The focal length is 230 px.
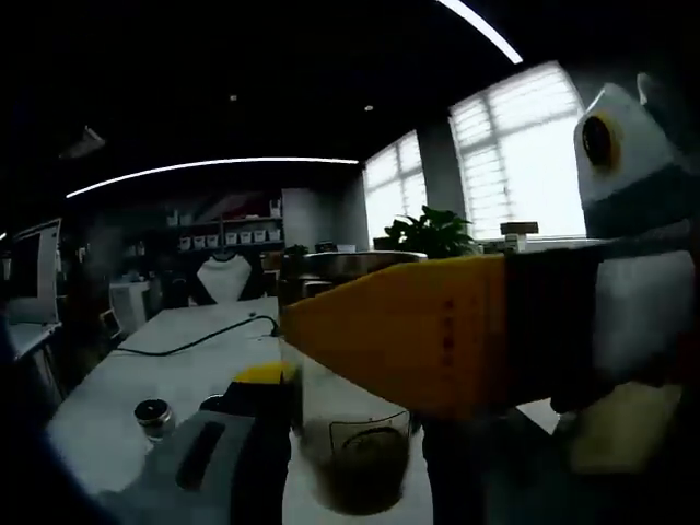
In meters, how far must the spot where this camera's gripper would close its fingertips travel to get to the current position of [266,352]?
0.417

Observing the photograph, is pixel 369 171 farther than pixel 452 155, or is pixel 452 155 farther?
pixel 369 171

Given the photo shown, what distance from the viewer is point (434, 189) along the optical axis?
109.38 inches

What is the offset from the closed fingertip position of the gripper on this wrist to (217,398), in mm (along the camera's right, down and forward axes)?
(-131, 81, 36)

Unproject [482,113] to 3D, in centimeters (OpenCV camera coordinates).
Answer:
(143.6, -168.0, 193.9)

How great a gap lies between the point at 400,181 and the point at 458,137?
1.267 meters

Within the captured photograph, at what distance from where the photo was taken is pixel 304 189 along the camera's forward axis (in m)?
5.225

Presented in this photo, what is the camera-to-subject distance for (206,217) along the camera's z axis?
421.3 cm

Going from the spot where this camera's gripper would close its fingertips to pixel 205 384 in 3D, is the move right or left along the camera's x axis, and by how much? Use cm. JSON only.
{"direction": "left", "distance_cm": 27.0}

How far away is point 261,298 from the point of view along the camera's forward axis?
1.109 m

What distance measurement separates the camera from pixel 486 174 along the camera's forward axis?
2.122m

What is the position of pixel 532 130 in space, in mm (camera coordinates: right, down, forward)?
(1707, -1264, 1482)

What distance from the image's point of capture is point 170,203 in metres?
3.777

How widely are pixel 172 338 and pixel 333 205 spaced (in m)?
5.292

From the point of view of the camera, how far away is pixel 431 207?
9.437ft

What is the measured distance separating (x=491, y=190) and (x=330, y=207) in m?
4.036

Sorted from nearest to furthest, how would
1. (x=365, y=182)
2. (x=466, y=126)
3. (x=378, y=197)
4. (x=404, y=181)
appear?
(x=466, y=126)
(x=404, y=181)
(x=378, y=197)
(x=365, y=182)

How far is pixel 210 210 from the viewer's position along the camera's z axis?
427.0 cm

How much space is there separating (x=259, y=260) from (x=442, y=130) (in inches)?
103.74

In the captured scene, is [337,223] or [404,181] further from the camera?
[337,223]

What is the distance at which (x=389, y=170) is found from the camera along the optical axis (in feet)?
12.021

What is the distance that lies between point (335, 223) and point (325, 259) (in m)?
5.561

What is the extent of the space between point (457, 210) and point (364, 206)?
7.577ft

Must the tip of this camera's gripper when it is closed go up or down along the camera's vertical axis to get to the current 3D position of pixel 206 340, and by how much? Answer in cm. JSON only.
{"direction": "down", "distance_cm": 17.1}

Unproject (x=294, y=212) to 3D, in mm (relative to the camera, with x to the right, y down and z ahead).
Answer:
(-1432, -1094, 5080)

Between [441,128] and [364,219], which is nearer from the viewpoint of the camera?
[441,128]

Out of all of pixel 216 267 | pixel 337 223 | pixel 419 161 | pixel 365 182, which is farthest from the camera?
pixel 337 223
